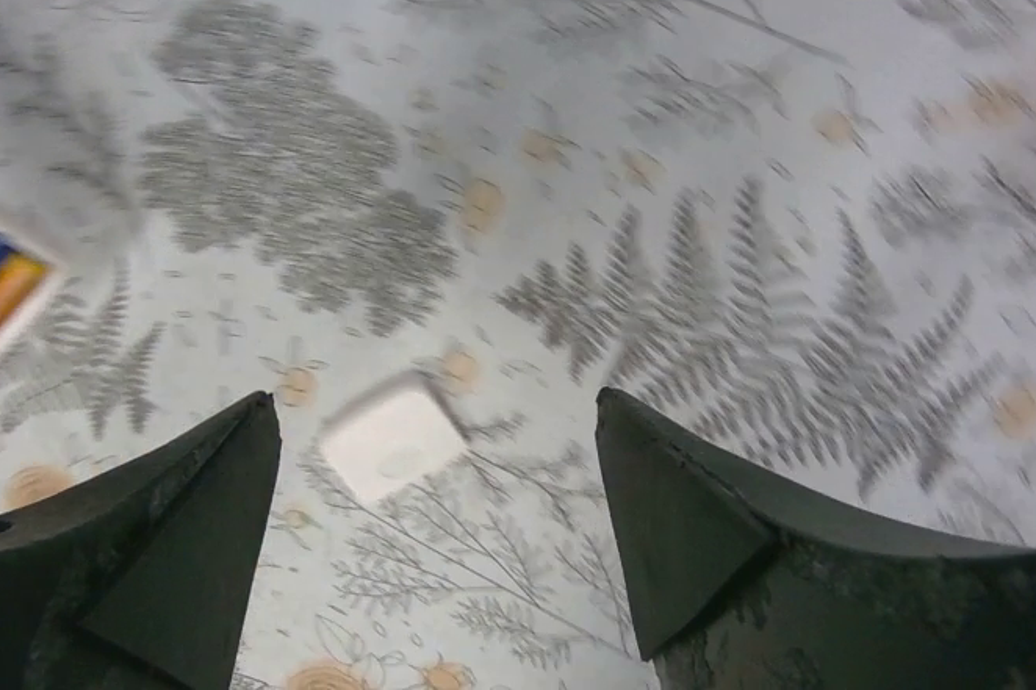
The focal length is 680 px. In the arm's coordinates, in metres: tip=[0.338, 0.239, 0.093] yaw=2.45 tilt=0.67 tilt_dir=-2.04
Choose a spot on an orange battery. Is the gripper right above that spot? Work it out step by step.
Orange battery: pixel (21, 271)
Where the gripper would land: (483, 318)
Gap right in the picture ≈ -0.128 m
Gap up in the picture ≈ 0.023 m
Picture right, in the arm's axes = (cos(yaw), sin(yaw)) = (cos(2.45), sin(2.45)) = (-0.770, 0.638)
Picture up, in the arm's axes = (-sin(yaw), cos(yaw)) = (-0.638, -0.770)
Move = gap right · picture right + gap up · picture up = -0.128 · (-0.770, 0.638) + 0.023 · (-0.638, -0.770) = (0.084, -0.099) m
New position = tip + move = (0.338, 0.239) + (0.084, -0.099) = (0.422, 0.140) m
Distance to move = √(0.084² + (-0.099)²) = 0.130 m
Lined up (within 0.02 m)? 0.130 ≥ 0.02, so no
